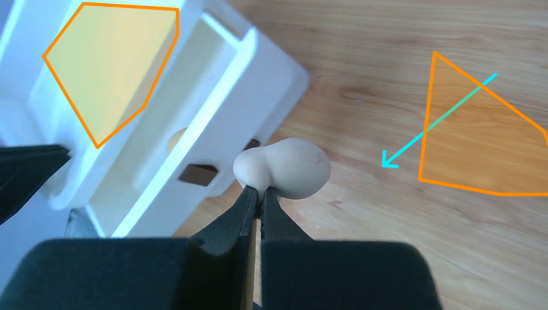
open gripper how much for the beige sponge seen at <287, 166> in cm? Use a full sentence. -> The physical width of the beige sponge seen at <287, 166> comes out to 3.0 centimetres.
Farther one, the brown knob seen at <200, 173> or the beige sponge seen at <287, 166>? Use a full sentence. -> Comparing how far the brown knob seen at <200, 173> and the beige sponge seen at <287, 166> are from the camera, the farther is the brown knob.
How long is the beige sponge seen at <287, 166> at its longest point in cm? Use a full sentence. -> The actual length of the beige sponge seen at <287, 166> is close to 4.7 centimetres.
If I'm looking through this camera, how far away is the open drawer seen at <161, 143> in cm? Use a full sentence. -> The range from the camera to the open drawer seen at <161, 143> is 35.0 centimetres.
